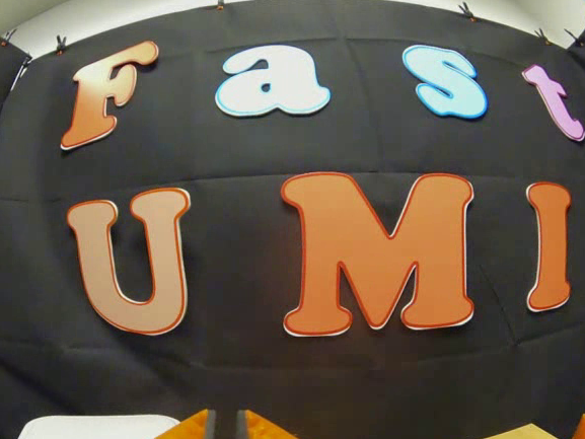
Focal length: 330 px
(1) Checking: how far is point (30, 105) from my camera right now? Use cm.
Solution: 75.2 cm.
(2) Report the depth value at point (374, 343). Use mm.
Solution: 596 mm.
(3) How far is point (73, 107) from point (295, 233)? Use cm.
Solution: 78.7 cm.
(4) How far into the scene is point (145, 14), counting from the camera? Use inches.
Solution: 34.5 in.
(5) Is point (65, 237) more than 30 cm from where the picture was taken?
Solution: Yes.
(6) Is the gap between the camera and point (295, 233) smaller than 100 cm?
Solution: Yes.
